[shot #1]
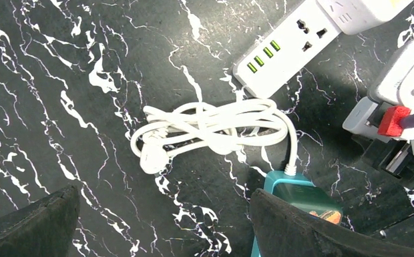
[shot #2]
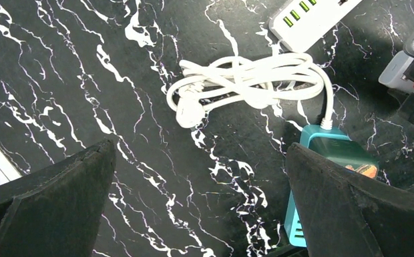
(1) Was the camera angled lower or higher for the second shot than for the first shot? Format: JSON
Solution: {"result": "lower"}
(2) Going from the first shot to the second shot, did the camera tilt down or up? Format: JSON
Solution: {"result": "down"}
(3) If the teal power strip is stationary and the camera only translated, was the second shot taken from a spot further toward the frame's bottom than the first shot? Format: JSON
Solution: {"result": "yes"}
